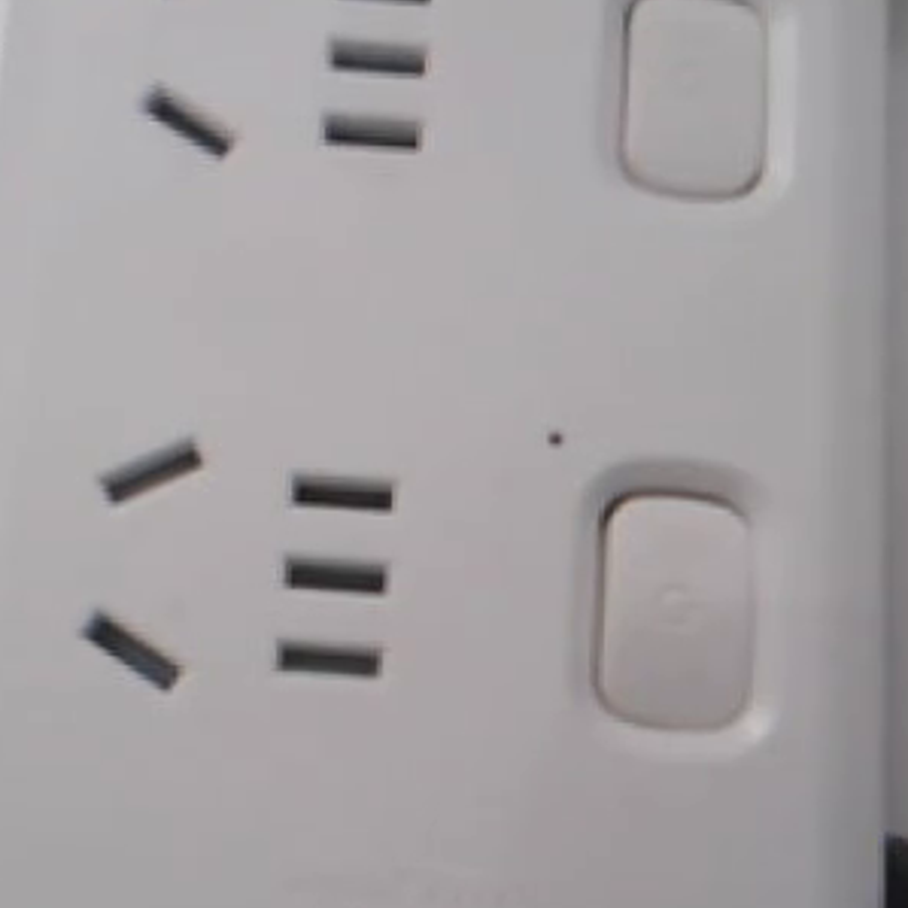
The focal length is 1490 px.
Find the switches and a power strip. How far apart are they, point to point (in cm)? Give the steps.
Switches: at (675, 605), depth ≈ 10.9 cm
Power strip: at (399, 870), depth ≈ 10.4 cm
Difference across the image ≈ 2.7 cm
Depth difference = 10.9 − 10.4 = 0.5 cm
Distance = √(difference across the image² + depth difference²) = √(2.7² + 0.5²) = 2.7 cm
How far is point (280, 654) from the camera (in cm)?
10.8
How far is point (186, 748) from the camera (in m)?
0.105
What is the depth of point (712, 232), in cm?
11.6
